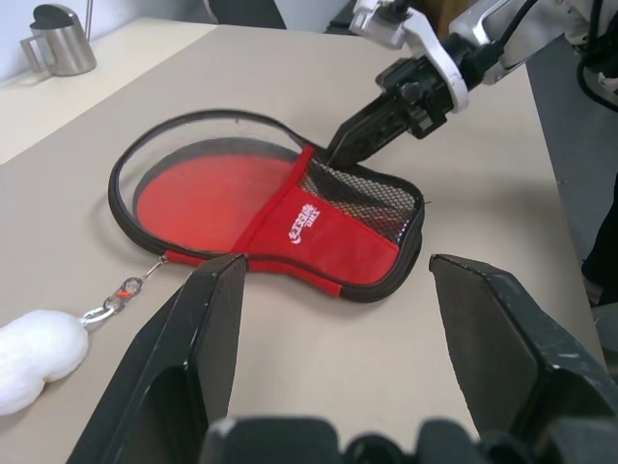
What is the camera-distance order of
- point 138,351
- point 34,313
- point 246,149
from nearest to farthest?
point 138,351 → point 34,313 → point 246,149

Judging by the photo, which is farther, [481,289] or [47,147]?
[47,147]

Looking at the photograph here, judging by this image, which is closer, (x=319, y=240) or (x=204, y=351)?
(x=204, y=351)

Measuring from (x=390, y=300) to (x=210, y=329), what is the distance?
220 millimetres

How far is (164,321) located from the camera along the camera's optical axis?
67mm

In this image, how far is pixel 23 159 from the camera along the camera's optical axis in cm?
43.1

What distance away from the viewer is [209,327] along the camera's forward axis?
0.067 m

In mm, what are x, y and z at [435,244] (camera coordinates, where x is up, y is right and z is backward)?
(-8, 102, -308)

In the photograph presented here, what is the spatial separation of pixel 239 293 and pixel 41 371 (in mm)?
201

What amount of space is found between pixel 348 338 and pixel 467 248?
12.9cm

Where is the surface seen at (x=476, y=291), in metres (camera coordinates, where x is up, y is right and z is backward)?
(-0.012, 0.034, -0.077)

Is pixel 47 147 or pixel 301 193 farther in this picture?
pixel 47 147

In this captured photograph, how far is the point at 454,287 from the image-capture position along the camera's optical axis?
91mm

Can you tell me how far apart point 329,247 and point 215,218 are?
107 millimetres

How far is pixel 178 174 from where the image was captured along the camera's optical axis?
0.364m

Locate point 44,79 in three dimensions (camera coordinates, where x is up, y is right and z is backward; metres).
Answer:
(0.259, -0.440, -0.620)

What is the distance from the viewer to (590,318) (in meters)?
0.262

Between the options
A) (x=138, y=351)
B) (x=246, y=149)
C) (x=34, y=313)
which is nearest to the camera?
(x=138, y=351)

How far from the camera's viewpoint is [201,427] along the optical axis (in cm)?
6.5

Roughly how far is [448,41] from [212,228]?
236mm

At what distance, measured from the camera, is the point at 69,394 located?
22.4cm

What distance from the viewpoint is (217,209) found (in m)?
0.331

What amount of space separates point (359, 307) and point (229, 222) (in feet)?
0.426
